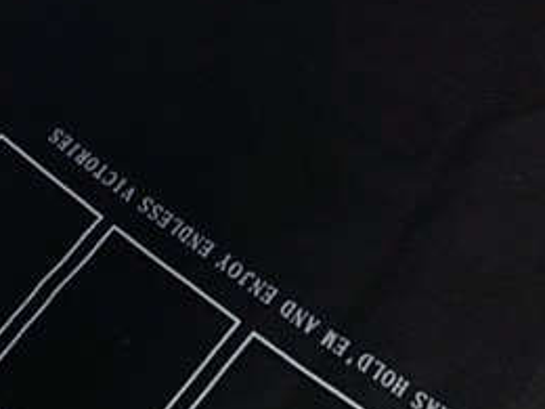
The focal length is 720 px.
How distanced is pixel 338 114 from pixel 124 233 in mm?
112

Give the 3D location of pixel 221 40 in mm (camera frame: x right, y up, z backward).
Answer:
(-25, 81, -345)

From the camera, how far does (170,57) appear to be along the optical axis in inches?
13.44

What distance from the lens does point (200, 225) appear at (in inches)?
12.11

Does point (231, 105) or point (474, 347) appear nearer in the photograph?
point (474, 347)

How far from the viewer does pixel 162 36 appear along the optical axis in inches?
13.64

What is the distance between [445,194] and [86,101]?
173 mm

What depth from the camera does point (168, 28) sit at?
349mm

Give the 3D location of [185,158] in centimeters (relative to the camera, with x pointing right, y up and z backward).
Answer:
(-3.9, 2.1, -32.0)

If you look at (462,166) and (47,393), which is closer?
(47,393)

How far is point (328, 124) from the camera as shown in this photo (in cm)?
32.6

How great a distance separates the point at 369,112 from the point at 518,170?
75 millimetres

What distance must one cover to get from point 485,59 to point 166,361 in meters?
0.208

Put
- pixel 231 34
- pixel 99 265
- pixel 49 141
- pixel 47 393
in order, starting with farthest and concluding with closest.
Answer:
pixel 231 34
pixel 49 141
pixel 99 265
pixel 47 393

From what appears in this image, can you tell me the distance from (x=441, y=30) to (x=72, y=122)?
18.8cm

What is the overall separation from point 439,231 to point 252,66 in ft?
0.389

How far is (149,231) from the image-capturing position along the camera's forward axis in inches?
12.05

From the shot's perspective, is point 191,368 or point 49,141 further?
point 49,141

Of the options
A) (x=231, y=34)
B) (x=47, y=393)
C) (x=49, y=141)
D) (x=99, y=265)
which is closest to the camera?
(x=47, y=393)

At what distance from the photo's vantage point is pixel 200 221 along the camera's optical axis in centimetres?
30.8

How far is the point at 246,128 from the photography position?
32.5cm

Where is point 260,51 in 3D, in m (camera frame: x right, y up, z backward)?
(-0.005, 0.074, -0.342)

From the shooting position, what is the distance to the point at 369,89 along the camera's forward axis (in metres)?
0.334
